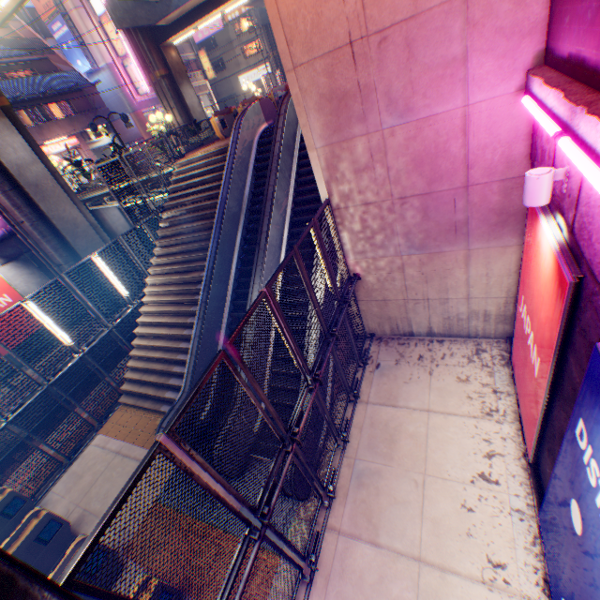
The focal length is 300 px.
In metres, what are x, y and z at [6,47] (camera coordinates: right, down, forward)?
(-25.06, -21.54, 25.58)

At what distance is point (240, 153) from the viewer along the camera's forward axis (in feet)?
36.4

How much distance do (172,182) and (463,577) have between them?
1566 cm

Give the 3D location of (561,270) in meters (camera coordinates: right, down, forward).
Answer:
(3.17, -0.36, 3.64)

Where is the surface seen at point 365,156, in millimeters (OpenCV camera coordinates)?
(1422, -3140, 6547)

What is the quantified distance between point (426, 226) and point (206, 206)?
8529mm

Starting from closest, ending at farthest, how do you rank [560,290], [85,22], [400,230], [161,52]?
[560,290] → [400,230] → [161,52] → [85,22]

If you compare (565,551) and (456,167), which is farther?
(456,167)

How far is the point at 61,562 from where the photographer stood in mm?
6016

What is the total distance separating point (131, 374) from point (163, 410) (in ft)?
7.83

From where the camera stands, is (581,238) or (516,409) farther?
(516,409)

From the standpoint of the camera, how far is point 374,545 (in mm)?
5762

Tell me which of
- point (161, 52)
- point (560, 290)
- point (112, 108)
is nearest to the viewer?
point (560, 290)

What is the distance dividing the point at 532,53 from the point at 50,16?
44110 millimetres

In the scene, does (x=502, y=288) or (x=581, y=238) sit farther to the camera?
(x=502, y=288)

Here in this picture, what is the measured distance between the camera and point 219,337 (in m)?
9.92

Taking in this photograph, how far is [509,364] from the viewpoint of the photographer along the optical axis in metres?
7.69

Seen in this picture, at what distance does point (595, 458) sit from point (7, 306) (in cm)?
2175

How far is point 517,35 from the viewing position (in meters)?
4.66

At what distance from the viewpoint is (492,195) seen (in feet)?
20.3

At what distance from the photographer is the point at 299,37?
5.61m

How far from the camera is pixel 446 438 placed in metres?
6.83

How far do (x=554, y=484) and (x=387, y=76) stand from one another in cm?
706
